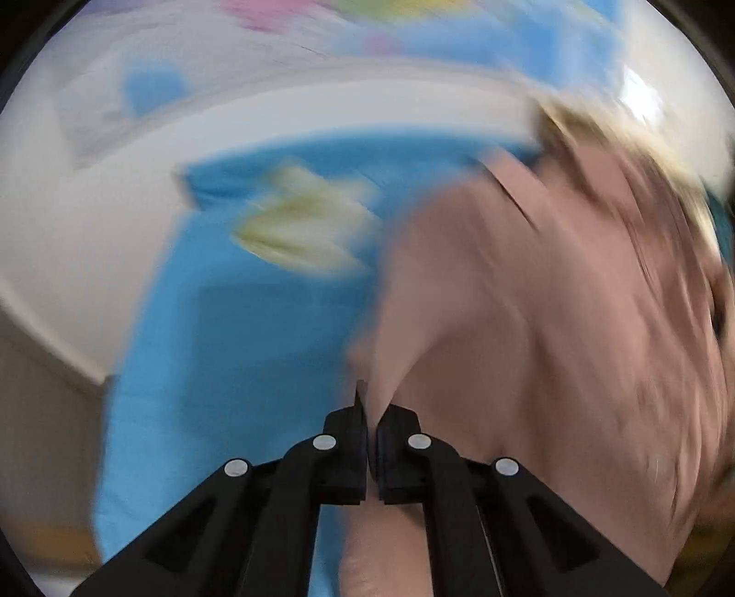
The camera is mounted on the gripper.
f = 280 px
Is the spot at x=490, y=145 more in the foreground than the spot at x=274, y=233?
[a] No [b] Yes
[a] No
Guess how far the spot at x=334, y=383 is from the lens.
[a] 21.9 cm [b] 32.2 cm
[a] 21.9 cm
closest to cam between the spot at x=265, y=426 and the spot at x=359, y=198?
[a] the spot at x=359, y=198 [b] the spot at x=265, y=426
[b] the spot at x=265, y=426
